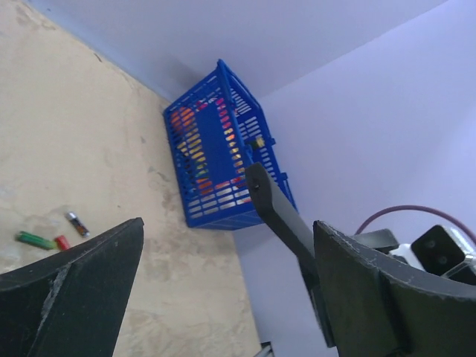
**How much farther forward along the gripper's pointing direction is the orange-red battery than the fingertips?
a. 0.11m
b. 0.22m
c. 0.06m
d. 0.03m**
a

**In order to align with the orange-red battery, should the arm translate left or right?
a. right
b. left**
b

